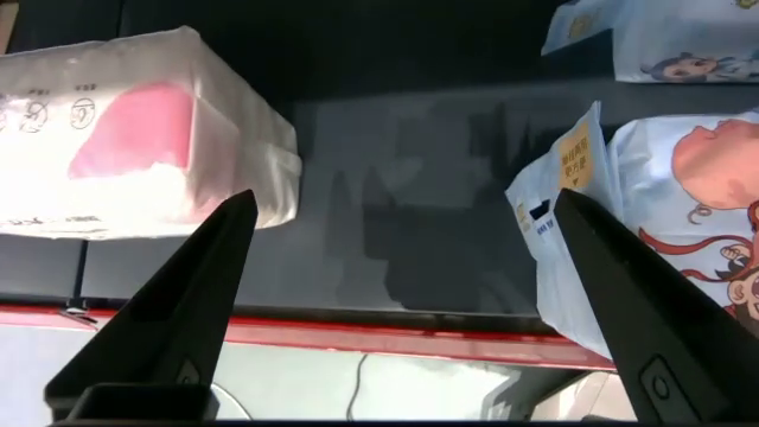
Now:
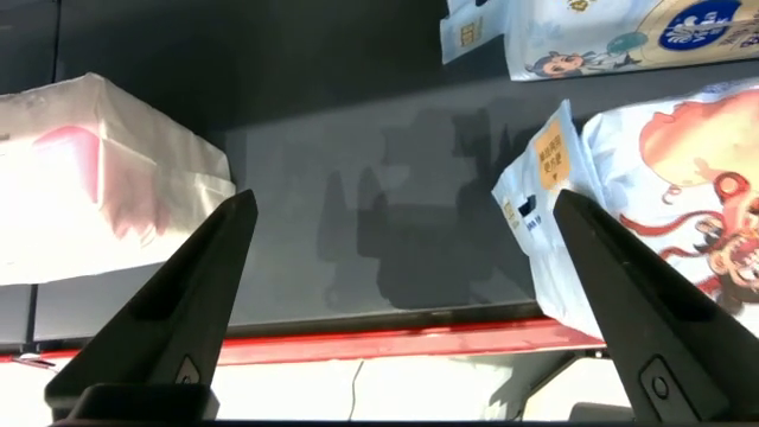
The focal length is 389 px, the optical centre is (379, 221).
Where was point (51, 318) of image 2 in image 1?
[98, 277]
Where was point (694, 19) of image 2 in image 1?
out of view
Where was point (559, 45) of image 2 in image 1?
[696, 46]
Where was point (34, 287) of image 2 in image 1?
[85, 244]
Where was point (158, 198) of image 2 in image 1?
[236, 168]
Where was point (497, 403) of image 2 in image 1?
[502, 404]
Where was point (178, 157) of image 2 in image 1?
[253, 125]
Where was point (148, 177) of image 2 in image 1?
[231, 144]
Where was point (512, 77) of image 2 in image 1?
[618, 77]
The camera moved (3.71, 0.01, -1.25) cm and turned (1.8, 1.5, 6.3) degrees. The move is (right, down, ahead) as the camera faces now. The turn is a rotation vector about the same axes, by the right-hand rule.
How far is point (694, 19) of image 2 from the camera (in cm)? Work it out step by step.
Match in image 1: out of view, so can't triangulate
Depth by eye ≈ 16.2 cm
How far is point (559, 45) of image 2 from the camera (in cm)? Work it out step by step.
Match in image 1: (696, 46)
Lens distortion: small
Without the rotation = (696, 46) rotated by (-1.8, -1.5, -6.3) degrees = (655, 32)
Parallax in x = 655 - 559 = 96 px
Pixels from centre = 655 - 379 = 276 px
Depth = (focal length * move right - pixels from centre * move ahead) / parallax = (389 * 3.71 - 276 * (-1.25)) / 96 = (1443.19 - (-345)) / 96 = 1788.19 / 96 = 18.6 cm
